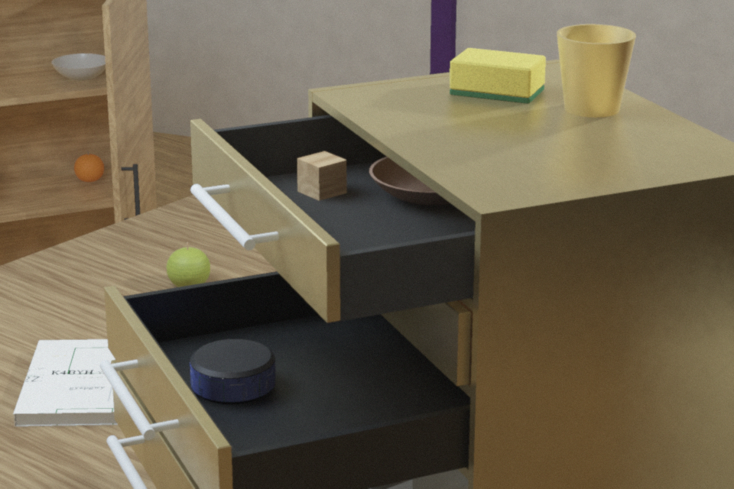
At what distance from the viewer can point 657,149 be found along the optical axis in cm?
156.1

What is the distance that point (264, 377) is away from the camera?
162.0 cm

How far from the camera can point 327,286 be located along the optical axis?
1.380m

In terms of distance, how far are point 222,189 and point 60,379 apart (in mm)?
552

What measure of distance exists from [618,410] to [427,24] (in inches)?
130.48

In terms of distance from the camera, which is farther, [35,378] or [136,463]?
[35,378]

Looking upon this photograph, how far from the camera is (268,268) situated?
94.99 inches

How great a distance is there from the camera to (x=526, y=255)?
143.2cm

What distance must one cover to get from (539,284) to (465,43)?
3340mm

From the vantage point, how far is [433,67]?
4.787 metres

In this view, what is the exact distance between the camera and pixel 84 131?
13.038 ft

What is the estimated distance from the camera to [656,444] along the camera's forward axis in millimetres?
1569

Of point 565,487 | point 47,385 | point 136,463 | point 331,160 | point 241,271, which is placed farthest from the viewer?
point 241,271

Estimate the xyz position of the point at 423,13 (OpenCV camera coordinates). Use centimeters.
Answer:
(16.3, -67.0, 474.5)

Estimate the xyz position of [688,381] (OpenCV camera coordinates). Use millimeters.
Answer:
(306, 130, 1558)

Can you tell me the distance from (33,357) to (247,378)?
58.0 centimetres

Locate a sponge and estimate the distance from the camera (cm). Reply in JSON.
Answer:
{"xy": [497, 76], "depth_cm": 169.8}

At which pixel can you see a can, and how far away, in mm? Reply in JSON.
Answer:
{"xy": [232, 371], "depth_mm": 1606}

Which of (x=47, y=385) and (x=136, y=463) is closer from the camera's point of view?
(x=136, y=463)
